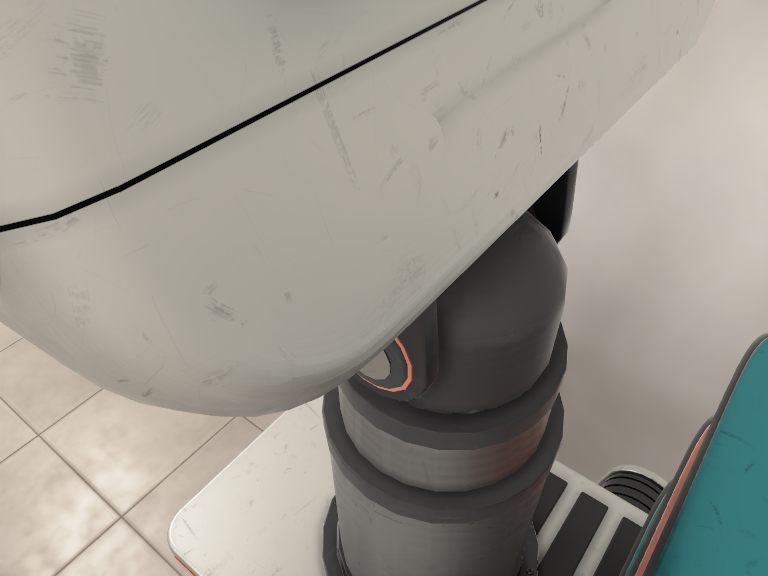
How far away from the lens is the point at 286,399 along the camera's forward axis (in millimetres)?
143

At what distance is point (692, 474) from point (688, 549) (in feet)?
0.15

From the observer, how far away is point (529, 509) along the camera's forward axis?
40.7 centimetres

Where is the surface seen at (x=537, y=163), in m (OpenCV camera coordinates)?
(0.053, -0.043, 0.207)

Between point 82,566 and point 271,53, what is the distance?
1241mm

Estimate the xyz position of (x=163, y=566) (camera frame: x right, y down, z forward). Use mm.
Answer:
(-399, 504, 1094)

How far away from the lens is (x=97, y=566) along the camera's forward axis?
1095mm

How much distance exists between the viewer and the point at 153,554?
3.641 ft

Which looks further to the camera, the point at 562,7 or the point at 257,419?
the point at 257,419

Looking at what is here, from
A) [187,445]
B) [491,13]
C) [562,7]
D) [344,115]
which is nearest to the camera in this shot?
[344,115]

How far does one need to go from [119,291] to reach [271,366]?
4.0 centimetres

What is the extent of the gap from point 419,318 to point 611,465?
92.1cm

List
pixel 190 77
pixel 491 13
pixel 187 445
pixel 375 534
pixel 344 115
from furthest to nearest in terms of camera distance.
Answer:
1. pixel 187 445
2. pixel 375 534
3. pixel 491 13
4. pixel 344 115
5. pixel 190 77

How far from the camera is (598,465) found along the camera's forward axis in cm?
105.9

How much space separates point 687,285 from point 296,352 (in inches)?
29.11

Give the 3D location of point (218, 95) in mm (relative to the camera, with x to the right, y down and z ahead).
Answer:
(-29, -34, 106)

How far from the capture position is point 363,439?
365 millimetres

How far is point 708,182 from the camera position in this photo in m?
0.67

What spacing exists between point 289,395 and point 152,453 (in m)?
1.25

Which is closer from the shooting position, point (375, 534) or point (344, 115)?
point (344, 115)

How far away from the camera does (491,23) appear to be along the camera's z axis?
0.17 m

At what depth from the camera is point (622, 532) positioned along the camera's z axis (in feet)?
1.84

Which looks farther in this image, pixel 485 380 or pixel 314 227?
pixel 485 380
